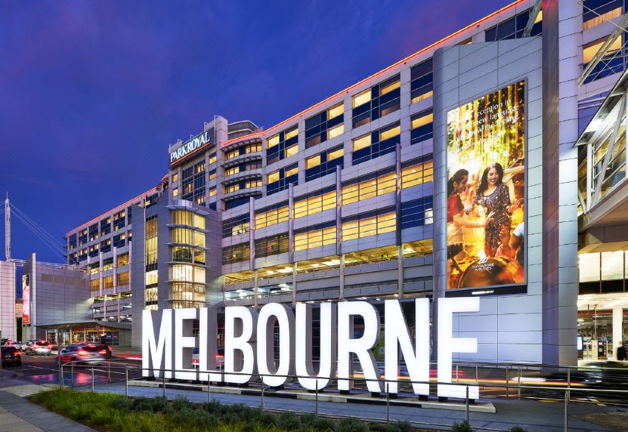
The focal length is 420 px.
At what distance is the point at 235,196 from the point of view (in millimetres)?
77812

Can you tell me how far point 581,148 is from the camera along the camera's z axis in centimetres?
2506

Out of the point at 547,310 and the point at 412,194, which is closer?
the point at 547,310

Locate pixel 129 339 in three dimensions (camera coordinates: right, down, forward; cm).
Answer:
(-3356, 2240, 7644)

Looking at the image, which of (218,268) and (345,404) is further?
(218,268)

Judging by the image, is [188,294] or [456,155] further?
[188,294]

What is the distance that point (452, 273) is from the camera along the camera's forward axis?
105 ft

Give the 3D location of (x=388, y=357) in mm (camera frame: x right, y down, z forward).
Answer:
(2558, 4837, 14375)

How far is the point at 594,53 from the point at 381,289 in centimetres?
3307

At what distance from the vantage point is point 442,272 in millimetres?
32875

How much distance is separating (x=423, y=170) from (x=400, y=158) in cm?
370

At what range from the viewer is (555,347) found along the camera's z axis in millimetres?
24656

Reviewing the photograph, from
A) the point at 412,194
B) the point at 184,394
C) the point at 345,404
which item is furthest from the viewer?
the point at 412,194

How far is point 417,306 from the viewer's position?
14.4 meters

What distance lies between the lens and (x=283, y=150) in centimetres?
7012

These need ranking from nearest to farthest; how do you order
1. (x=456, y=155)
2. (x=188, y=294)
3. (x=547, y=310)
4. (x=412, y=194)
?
(x=547, y=310) < (x=456, y=155) < (x=412, y=194) < (x=188, y=294)

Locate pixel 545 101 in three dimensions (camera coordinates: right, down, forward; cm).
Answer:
(1550, -767, 2812)

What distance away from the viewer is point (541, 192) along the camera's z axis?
27984 mm

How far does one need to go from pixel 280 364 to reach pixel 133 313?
69558 mm

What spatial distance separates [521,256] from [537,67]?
523 inches

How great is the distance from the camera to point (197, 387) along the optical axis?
18.0 m

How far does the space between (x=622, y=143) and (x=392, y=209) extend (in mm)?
31521

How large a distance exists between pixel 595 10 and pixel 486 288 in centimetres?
2507
